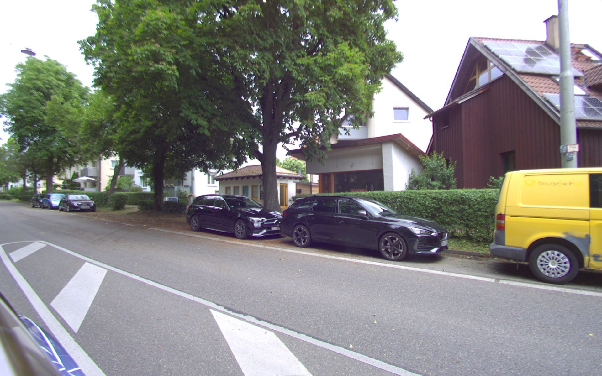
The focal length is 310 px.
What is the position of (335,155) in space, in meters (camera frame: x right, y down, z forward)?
(2.22, -1.72, 17.53)

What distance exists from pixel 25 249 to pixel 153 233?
383 centimetres

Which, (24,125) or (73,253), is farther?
(24,125)

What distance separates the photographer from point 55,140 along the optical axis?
3559 centimetres

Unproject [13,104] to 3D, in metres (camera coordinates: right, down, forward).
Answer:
(-29.60, -8.39, 32.70)

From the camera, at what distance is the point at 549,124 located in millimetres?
11872

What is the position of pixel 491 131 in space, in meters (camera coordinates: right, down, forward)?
(9.34, -2.59, 14.96)

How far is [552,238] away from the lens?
5.49 metres

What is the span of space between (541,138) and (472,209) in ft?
21.9

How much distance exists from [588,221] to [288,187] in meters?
22.4

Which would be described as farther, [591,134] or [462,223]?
[591,134]

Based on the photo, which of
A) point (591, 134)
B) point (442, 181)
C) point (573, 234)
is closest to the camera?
point (573, 234)

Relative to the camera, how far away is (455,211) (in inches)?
342

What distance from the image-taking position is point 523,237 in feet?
18.1

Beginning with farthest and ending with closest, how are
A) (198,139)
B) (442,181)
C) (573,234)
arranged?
(198,139), (442,181), (573,234)

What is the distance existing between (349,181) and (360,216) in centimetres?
1357

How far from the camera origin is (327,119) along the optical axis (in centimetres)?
1005

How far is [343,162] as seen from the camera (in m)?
17.3

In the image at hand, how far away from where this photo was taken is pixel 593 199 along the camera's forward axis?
5038mm

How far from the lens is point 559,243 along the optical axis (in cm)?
521

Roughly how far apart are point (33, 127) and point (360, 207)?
41074 millimetres

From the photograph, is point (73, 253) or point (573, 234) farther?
point (73, 253)

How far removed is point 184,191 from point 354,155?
63.4 feet
